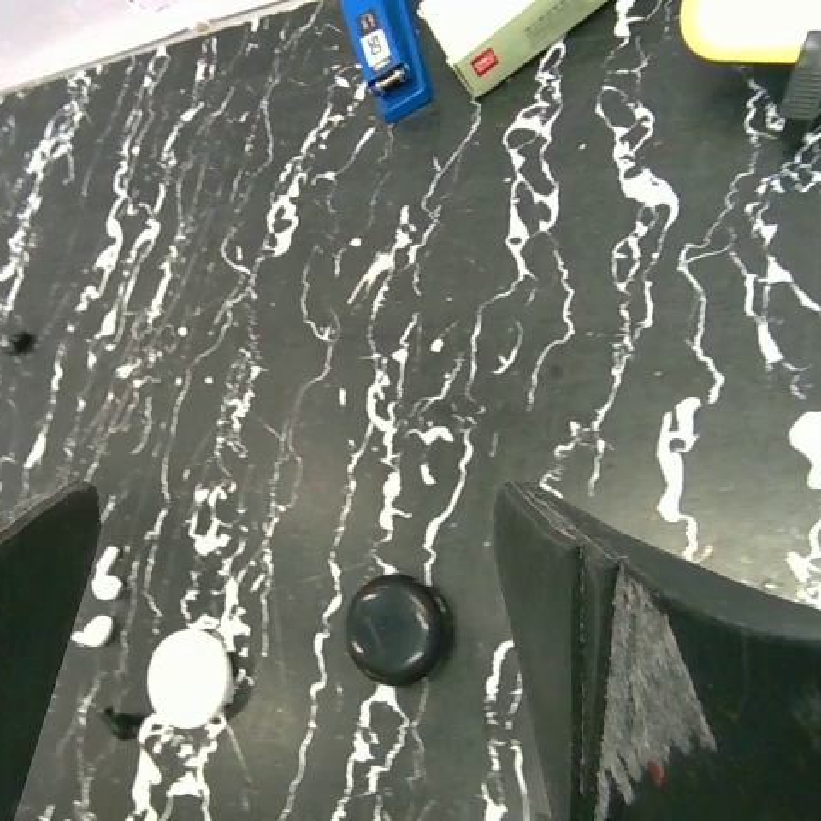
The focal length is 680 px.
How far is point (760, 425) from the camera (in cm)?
26.4
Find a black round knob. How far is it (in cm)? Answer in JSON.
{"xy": [401, 620], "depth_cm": 29.9}
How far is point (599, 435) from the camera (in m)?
0.295
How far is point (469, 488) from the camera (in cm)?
32.0
